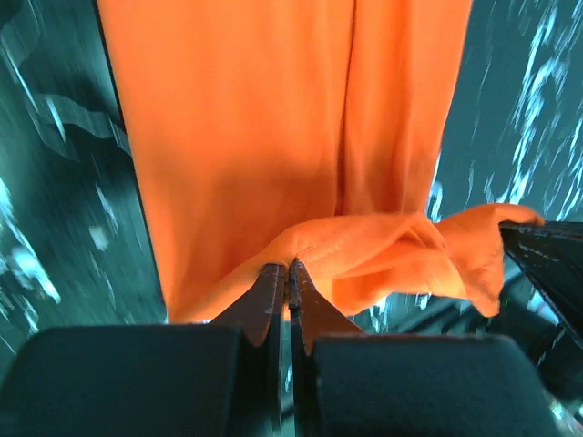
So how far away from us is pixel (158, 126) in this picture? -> 15.7 cm.
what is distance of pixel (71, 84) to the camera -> 14.0 cm.
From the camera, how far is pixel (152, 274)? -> 19.4 cm.
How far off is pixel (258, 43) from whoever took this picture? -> 16.6 cm.
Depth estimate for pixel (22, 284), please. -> 16.1 cm.
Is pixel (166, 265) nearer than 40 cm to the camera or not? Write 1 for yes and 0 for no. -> 1
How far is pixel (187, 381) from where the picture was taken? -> 3.1 cm.
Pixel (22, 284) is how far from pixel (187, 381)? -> 17.4 cm.
